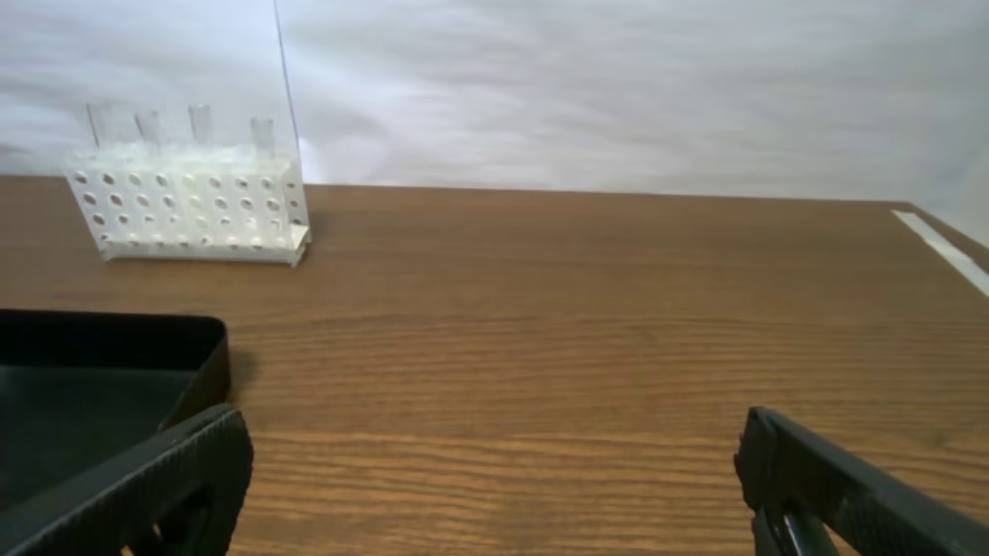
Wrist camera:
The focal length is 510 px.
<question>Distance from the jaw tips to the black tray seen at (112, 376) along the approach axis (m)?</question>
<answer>Estimated 0.155 m.</answer>
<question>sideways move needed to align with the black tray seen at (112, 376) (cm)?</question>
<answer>26.2 cm left or so.</answer>
